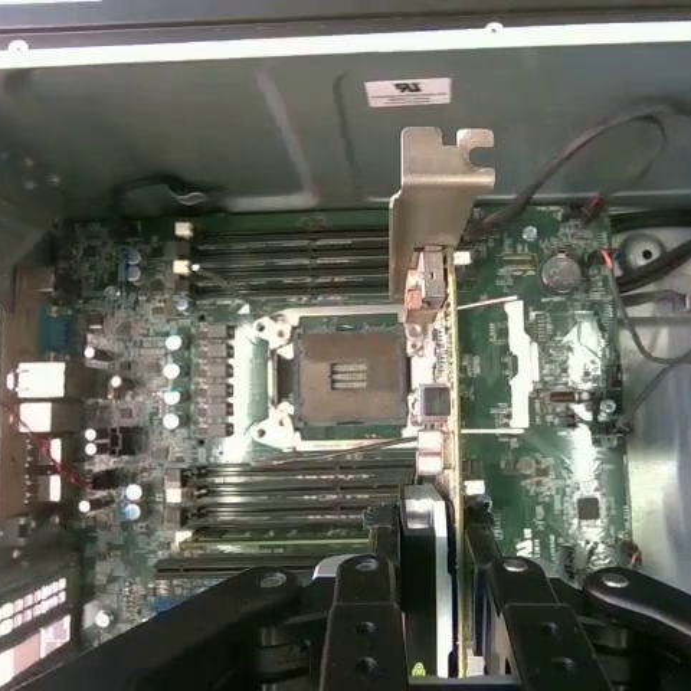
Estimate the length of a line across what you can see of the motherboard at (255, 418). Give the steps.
Real span ≈ 29.3 cm
Edges: (51, 436), (619, 388)
Apparent span = sqrt((619 - 51)^2 + (436 - 388)^2) = 570 px
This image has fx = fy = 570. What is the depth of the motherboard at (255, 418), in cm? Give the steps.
Depth = focal length * real span / apparent span = 570 * 29.3 / 570 = 29.3 cm
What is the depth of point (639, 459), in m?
0.309
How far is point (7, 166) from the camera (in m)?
0.236
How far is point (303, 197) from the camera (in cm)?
30.0
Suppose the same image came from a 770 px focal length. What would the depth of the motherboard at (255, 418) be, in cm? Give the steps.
Depth = focal length * real span / apparent span = 770 * 29.3 / 570 = 39.6 cm
